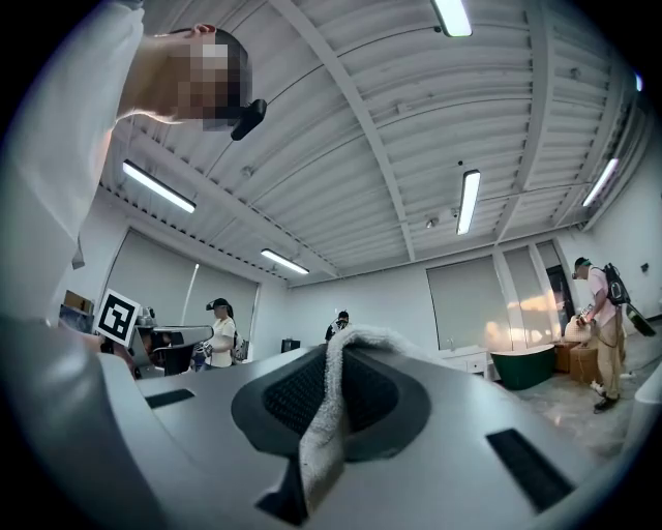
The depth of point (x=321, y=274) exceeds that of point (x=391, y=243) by 1.44 m.
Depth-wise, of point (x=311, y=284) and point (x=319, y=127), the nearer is point (x=319, y=127).
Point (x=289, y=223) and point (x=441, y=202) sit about 2.49 m from each other.
